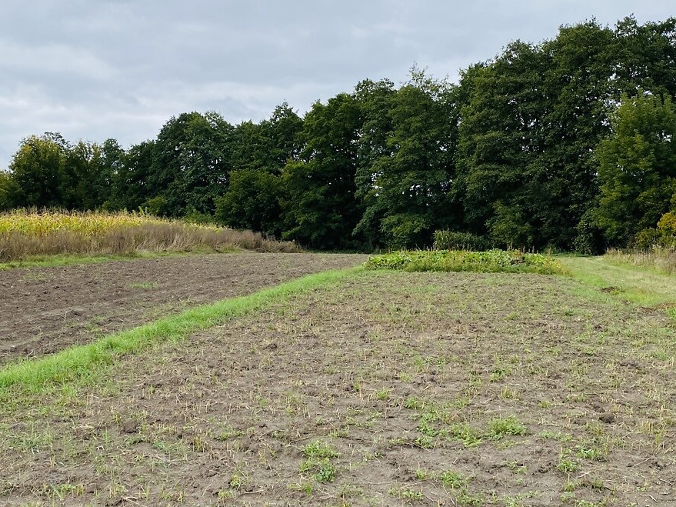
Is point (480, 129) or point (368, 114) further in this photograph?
point (368, 114)

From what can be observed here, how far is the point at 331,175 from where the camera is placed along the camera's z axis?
54575 mm

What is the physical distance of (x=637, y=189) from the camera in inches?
1300

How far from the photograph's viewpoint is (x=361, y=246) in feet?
176

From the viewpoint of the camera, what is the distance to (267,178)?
2115 inches

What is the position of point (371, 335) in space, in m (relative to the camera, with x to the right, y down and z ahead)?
(0.46, 1.17, 9.54)

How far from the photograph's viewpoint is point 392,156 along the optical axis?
157 feet

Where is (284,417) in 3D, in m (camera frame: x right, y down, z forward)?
(-0.46, 1.39, 5.64)

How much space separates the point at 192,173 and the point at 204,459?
59.3 metres

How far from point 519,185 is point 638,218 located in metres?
9.87

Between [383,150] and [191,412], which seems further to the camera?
[383,150]

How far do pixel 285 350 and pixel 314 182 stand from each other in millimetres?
46079

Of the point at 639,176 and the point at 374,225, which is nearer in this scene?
the point at 639,176

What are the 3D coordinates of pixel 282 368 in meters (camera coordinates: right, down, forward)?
(-0.62, 1.28, 7.48)

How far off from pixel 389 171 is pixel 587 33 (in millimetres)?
14658

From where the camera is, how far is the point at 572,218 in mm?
41143

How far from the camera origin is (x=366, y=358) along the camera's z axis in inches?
314

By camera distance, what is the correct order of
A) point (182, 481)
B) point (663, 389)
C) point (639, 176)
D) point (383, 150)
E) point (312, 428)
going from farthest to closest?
1. point (383, 150)
2. point (639, 176)
3. point (663, 389)
4. point (312, 428)
5. point (182, 481)

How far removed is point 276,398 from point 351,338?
3195mm

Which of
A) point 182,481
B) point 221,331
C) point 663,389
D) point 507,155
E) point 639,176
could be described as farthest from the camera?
point 507,155

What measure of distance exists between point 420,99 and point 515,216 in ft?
40.0

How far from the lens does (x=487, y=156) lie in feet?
139

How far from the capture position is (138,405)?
5.94m
